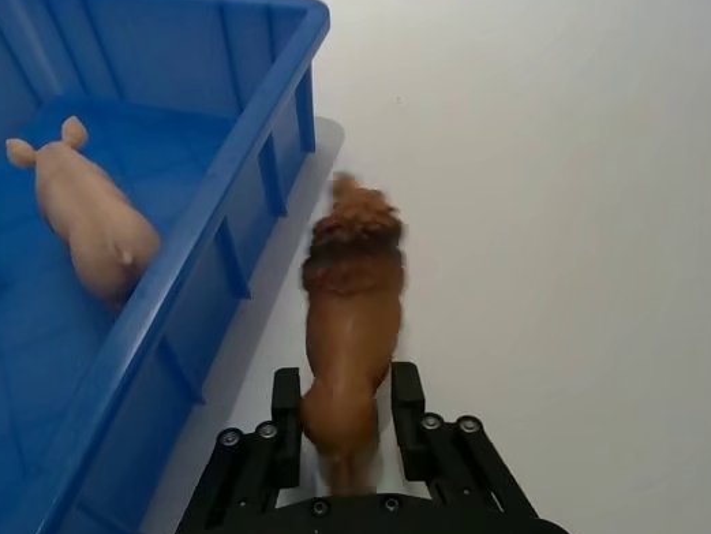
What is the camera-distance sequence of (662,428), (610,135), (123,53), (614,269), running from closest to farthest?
(662,428), (614,269), (123,53), (610,135)

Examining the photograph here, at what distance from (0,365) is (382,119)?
0.22 meters

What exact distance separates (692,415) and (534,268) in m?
0.08

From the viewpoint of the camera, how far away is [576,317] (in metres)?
0.23

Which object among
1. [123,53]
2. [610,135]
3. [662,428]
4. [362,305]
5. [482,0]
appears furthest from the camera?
[482,0]

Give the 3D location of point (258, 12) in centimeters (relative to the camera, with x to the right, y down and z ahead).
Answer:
(-4.4, -11.6, 23.8)

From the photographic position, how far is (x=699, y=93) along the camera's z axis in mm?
315

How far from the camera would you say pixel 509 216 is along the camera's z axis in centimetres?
25.8

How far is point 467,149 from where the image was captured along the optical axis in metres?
0.28

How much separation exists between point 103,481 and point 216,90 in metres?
0.20

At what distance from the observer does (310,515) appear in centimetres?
11.1

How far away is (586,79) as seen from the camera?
323mm

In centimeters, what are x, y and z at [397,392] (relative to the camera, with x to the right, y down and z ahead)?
(1.2, 3.7, 16.3)

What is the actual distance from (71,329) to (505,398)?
0.565 feet

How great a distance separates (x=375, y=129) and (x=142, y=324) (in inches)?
7.64

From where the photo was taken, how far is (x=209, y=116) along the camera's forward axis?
0.29 metres

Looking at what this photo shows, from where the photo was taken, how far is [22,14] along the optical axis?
0.864 ft

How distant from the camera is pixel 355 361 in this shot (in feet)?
0.54

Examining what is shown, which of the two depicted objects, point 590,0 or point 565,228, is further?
point 590,0

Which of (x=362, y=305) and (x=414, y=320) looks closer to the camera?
(x=362, y=305)

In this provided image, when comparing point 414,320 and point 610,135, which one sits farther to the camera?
point 610,135

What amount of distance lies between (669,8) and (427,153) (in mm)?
233

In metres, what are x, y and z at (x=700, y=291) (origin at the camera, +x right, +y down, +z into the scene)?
(0.146, 0.010, 0.233)
